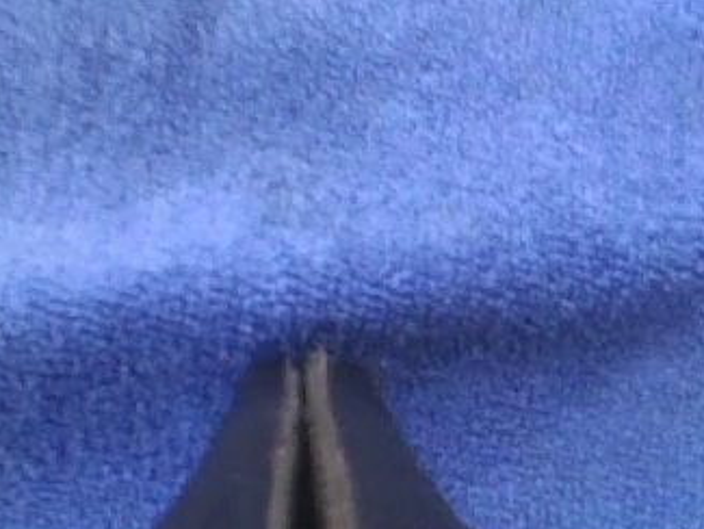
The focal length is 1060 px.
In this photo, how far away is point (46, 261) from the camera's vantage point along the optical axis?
0.386 feet

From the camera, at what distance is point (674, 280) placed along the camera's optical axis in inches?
4.90

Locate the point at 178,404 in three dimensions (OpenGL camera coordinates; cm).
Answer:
(-1.9, -1.6, -12.0)

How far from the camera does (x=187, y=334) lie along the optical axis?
0.118 m

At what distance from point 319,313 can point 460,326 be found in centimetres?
1.7

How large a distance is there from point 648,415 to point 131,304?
0.060 m

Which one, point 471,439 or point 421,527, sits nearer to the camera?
point 421,527

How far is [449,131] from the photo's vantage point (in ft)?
0.412

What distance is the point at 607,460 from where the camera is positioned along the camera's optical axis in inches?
4.99

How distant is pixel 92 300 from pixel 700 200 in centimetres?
6.9

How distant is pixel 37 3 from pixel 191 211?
31 millimetres

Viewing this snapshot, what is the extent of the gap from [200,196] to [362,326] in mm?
24

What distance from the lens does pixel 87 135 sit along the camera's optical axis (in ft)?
0.403

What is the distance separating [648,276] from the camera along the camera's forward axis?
123mm

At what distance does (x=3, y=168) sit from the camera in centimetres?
12.2

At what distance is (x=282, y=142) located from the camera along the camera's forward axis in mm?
124

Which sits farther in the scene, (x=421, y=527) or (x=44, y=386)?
(x=44, y=386)

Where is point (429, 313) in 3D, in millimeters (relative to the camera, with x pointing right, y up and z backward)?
(9, -5, -121)

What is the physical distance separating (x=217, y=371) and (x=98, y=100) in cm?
3.5

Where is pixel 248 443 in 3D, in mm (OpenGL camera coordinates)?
(-9, -16, -97)

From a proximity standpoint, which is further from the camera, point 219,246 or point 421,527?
point 219,246
